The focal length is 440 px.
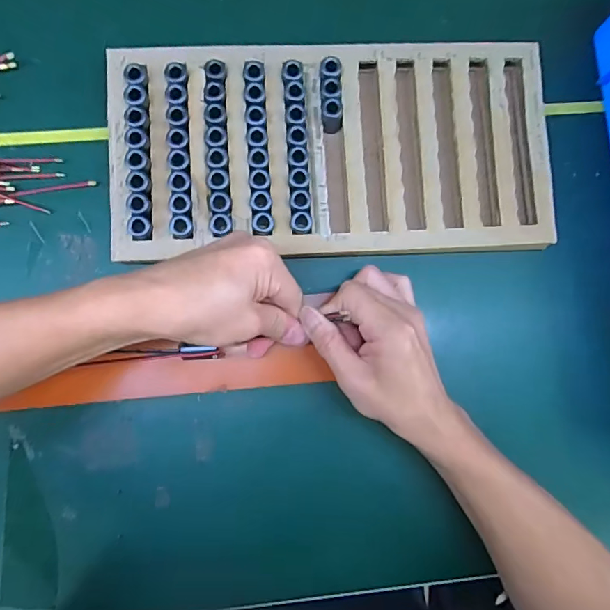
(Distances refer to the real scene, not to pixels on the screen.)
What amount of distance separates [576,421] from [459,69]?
12.54 inches

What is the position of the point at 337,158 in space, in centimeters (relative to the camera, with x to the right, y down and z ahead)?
(2.8, -12.7, 38.3)

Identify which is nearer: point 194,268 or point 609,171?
point 194,268

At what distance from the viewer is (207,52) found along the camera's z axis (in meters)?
0.36

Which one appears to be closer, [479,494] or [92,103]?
[479,494]

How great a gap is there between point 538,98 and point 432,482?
1.073 ft

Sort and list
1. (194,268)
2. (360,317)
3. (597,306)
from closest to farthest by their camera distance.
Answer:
(194,268) < (360,317) < (597,306)

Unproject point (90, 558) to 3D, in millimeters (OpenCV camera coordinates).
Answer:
(-169, 200, 350)

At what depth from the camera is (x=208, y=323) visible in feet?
0.91

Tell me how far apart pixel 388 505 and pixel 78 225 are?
0.35 meters

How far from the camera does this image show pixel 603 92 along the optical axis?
38.6cm

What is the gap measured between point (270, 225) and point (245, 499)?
0.753 feet

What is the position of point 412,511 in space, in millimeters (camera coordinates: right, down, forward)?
(90, 172, 369)

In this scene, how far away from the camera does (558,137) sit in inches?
15.74

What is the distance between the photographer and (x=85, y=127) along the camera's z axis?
37.3cm

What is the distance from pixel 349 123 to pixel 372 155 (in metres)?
0.03

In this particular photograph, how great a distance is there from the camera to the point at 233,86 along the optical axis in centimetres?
35.6

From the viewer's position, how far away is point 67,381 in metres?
0.37

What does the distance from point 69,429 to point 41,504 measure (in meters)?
0.06

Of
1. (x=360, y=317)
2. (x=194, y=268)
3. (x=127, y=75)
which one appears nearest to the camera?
(x=194, y=268)

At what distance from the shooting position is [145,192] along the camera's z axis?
345 mm

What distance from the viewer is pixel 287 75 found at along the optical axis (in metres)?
0.35

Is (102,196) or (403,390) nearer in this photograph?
(403,390)
